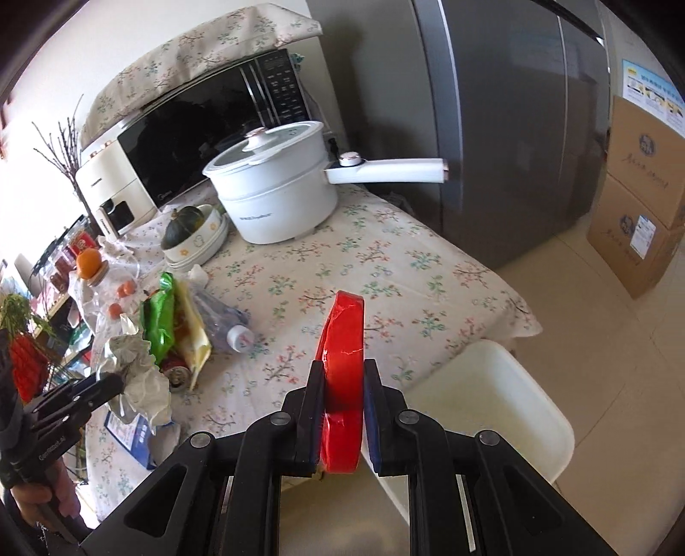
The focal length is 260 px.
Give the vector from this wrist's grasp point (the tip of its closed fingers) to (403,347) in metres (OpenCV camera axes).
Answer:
(0.065, 0.015, 0.156)

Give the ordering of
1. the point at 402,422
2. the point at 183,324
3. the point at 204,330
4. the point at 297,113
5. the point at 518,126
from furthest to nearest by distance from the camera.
the point at 297,113 → the point at 518,126 → the point at 183,324 → the point at 204,330 → the point at 402,422

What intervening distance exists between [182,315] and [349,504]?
470 millimetres

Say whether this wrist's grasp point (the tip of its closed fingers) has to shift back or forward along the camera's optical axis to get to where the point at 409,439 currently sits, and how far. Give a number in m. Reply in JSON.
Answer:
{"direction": "back", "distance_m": 0.059}

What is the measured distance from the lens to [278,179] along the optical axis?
37.0cm

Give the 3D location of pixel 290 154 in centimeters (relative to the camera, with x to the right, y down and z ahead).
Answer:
(-8.1, -22.2, 35.0)

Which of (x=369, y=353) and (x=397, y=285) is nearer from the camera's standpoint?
(x=369, y=353)

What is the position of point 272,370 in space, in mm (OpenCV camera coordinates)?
(-88, 85, 306)

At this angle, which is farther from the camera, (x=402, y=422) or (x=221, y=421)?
(x=221, y=421)

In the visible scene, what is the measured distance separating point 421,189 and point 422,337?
0.430m

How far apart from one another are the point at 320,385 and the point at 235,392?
24.8 centimetres

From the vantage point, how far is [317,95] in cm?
70.2

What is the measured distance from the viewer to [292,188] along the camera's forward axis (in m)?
0.390

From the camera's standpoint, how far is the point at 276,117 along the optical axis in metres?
0.489

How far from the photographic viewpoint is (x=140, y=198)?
21.70 inches

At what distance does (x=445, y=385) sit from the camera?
33.3cm

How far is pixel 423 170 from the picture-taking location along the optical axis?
1.187ft

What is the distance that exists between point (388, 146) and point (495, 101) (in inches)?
13.38

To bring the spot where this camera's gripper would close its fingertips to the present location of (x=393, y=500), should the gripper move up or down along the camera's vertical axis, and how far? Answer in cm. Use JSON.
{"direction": "down", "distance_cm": 17.8}

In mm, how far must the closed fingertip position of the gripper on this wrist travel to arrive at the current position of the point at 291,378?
183

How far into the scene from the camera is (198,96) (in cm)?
38.1

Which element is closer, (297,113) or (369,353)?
(369,353)

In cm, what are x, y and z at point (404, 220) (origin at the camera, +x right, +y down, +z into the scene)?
(10.4, -13.9, 43.1)

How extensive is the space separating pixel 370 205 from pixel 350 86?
0.452 m

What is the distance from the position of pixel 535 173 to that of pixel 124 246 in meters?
1.115

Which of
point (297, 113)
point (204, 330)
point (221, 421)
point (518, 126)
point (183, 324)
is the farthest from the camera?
point (297, 113)

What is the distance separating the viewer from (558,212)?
1.998ft
